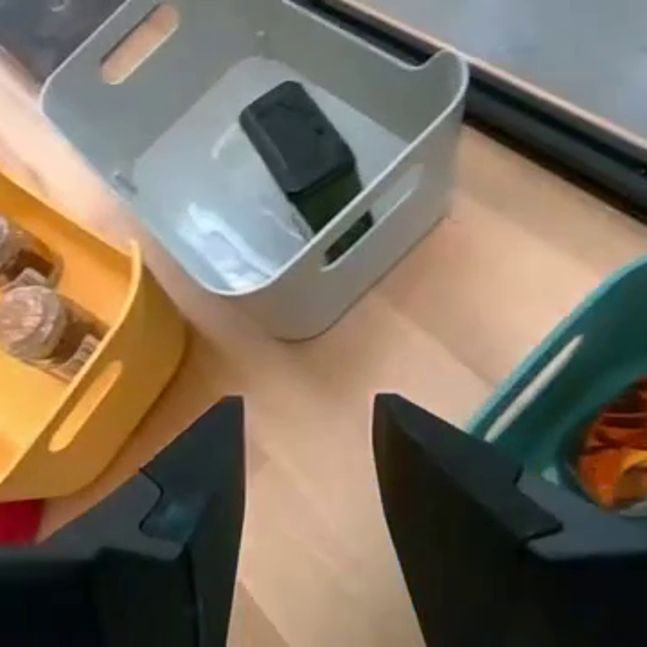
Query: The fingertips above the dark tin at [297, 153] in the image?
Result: No
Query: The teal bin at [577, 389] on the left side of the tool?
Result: No
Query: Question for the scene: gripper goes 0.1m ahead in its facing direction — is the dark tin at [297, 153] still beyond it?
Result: Yes
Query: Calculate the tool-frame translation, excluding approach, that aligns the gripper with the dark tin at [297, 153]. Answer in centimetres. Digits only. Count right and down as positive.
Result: [0.8, -3.7]
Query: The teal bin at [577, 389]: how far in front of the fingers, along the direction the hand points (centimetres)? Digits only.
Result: 10.7
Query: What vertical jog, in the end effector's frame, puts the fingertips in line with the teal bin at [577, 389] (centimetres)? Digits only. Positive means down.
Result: 4.8
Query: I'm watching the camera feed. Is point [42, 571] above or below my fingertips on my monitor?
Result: Below
